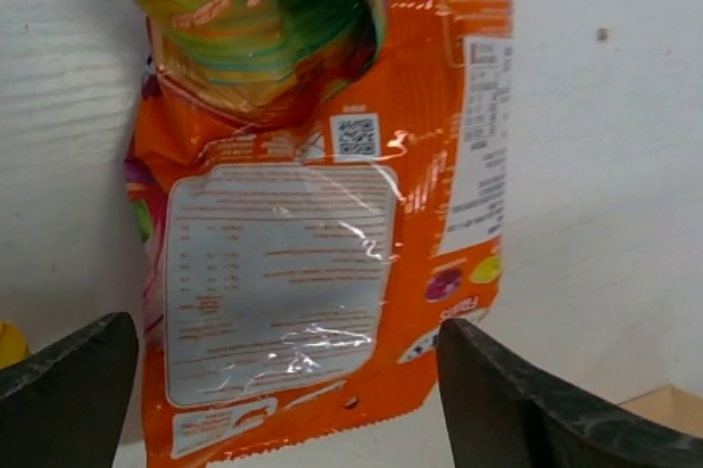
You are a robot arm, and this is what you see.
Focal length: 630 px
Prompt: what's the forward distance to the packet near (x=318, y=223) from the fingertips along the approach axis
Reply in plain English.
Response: Close to 28 mm.

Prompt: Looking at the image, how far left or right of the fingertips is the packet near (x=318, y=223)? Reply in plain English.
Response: Just about 8 mm right.

